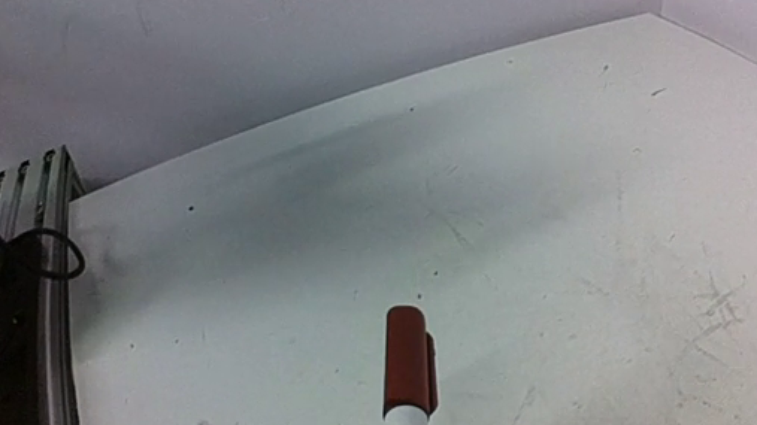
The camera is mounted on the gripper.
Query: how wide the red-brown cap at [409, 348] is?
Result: 0.5 inches
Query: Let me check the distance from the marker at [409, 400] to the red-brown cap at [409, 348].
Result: 0.8 inches
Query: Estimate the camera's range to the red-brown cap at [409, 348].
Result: 5.2 inches
